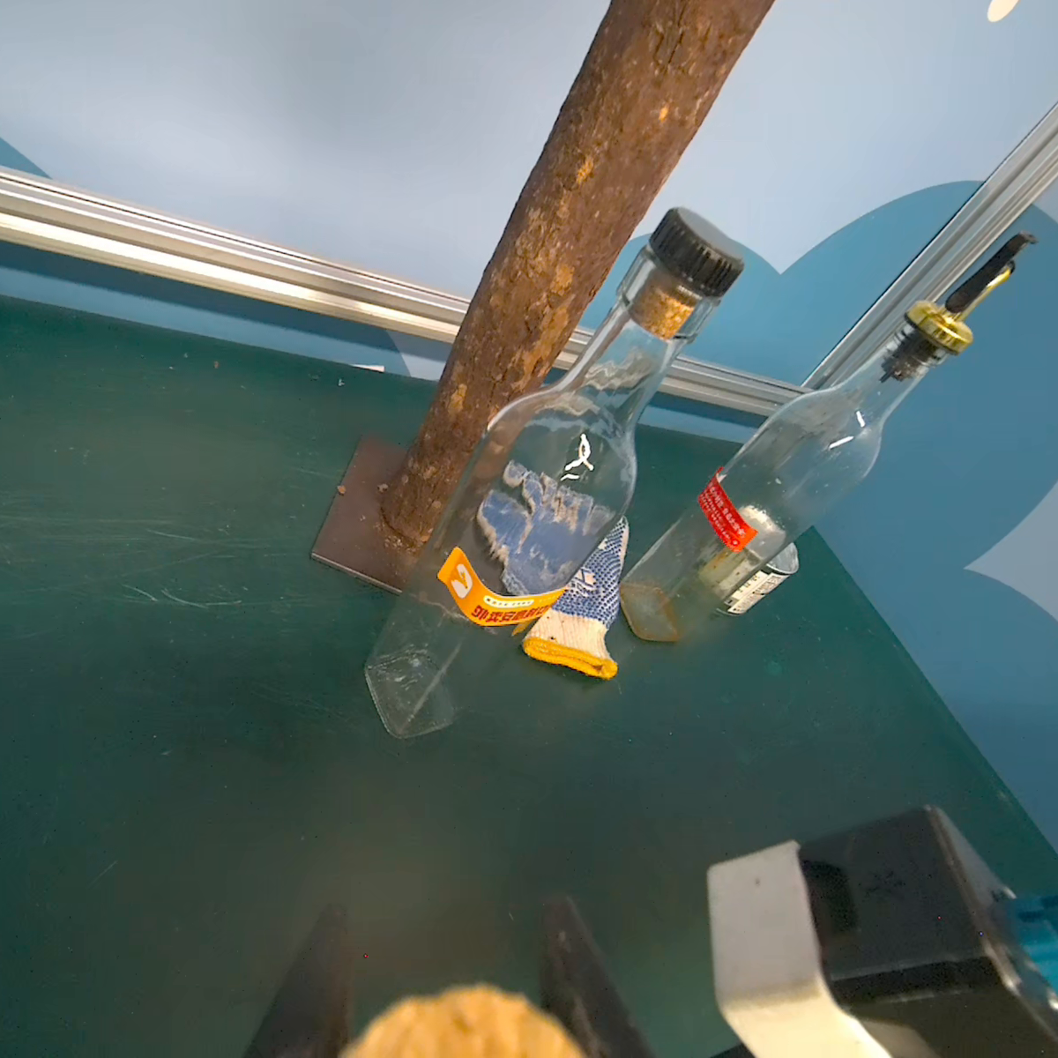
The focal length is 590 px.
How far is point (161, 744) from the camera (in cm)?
29.1
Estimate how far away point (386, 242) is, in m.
0.492
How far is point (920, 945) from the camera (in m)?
0.092
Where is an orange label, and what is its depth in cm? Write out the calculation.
Position in the image: (491, 607)
Endpoints: (438, 574), (541, 615)
Span in pixels = √((541 − 438)² + (615 − 574)²) = 111 px
Real span ≈ 4.9 cm
Depth = focal length × real span / span in pixels = 590 × 4.9 / 111 = 26.0 cm
